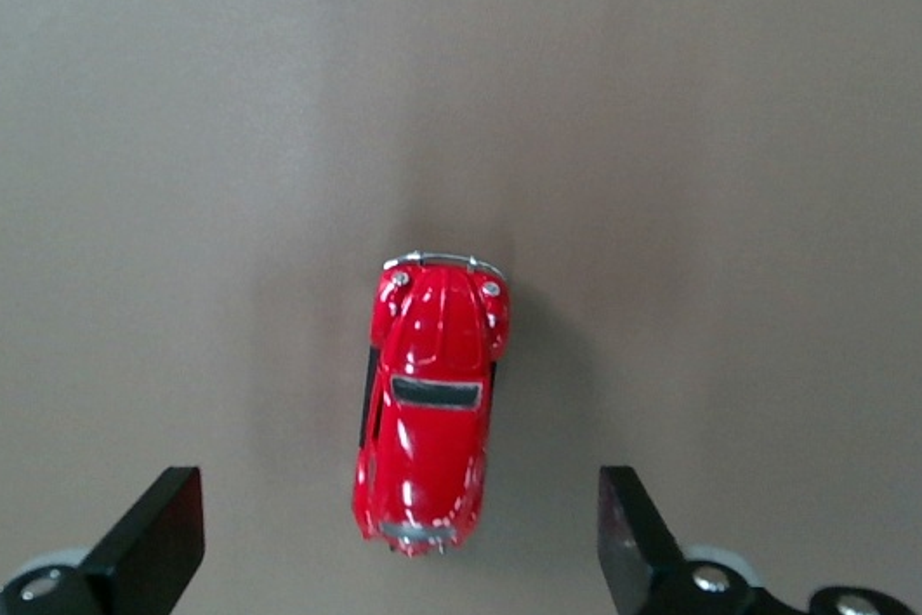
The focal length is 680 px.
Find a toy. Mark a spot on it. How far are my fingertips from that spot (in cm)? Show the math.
Where the fingertips would meet: at (402, 479), depth ~ 16.4 cm
Toy: at (431, 402), depth ~ 19.0 cm
Forward = object depth - fingertip depth = 19.0 - 16.4 = 2.6 cm
Right of the fingertips ~ 0.7 cm
Down from the fingertips ~ -1.2 cm
Straight-line distance = sqrt(forward**2 + right**2 + down**2) = sqrt(2.6**2 + 0.7**2 + (-1.2)**2) = 2.9 cm
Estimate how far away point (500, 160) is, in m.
0.226
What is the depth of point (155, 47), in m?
0.215
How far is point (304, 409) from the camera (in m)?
0.235
